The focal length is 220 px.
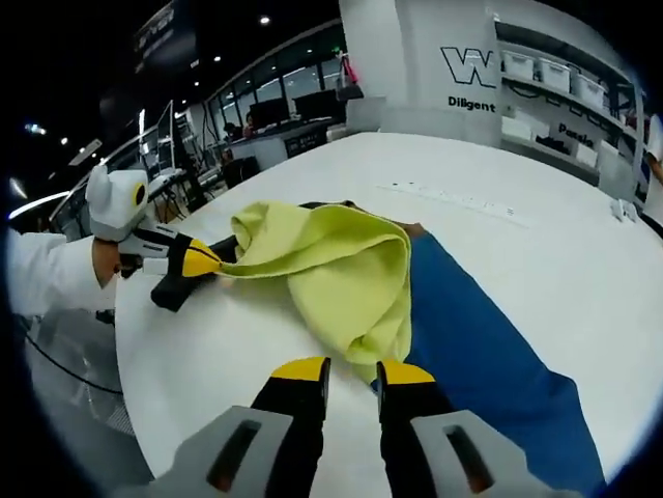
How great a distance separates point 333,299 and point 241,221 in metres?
0.186

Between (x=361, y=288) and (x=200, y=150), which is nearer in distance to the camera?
(x=361, y=288)

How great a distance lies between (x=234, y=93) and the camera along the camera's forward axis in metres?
3.685

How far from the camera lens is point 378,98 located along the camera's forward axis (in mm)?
1789

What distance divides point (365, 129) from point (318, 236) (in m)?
2.342

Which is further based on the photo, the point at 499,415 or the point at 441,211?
the point at 441,211

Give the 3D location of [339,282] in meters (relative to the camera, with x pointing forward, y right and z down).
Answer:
(0.162, -0.004, 0.017)

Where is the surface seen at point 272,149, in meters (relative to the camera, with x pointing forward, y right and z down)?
(1.975, -0.742, -1.140)

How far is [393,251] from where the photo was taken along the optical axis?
0.564ft

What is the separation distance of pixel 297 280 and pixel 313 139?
2321 millimetres

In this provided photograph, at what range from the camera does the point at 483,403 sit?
0.113 metres

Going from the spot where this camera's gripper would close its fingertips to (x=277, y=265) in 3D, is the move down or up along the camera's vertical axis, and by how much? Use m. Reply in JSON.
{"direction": "up", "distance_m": 0.051}

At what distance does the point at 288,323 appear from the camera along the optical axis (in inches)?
7.87

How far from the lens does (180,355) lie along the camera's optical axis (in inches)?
7.02

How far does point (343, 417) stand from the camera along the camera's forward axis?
0.424 feet

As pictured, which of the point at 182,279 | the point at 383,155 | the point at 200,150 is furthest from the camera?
the point at 200,150

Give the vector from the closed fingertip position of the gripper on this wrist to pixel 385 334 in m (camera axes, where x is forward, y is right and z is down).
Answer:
(0.022, 0.019, -0.001)

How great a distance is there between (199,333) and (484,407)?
0.287 meters

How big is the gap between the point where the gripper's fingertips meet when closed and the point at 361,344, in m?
0.022

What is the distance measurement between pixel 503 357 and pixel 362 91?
2722mm

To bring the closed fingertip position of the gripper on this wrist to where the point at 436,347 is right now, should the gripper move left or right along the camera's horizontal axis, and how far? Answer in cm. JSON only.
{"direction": "right", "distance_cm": 6.4}

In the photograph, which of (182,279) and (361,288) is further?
(182,279)

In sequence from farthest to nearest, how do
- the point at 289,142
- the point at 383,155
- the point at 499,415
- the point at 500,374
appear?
1. the point at 289,142
2. the point at 383,155
3. the point at 500,374
4. the point at 499,415

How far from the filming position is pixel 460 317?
0.174 metres

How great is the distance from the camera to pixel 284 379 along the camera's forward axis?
8.1 centimetres

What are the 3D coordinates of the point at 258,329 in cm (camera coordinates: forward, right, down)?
(19.8, -8.6, 6.9)

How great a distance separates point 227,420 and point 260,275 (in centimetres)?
16.8
